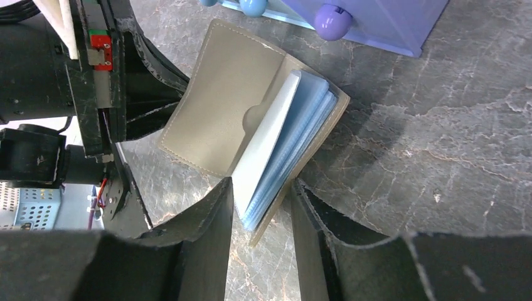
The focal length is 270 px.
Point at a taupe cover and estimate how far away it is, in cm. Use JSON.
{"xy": [243, 68], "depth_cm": 18.1}
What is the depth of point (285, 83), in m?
0.152
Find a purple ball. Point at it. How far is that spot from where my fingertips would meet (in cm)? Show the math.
Where the fingertips would meet: pixel (261, 181), depth: about 15.0 cm
Purple ball: pixel (333, 19), depth: about 13.4 cm
Ahead = object depth - fingertip depth = 13.4 - 15.0 = -1.6 cm
Right of the fingertips: about 3.6 cm
Down from the fingertips: about -8.2 cm
Total distance = sqrt(ahead^2 + right^2 + down^2) = sqrt((-1.6)^2 + 3.6^2 + (-8.2)^2) = 9.1 cm
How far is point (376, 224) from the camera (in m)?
0.148
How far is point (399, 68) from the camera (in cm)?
15.0
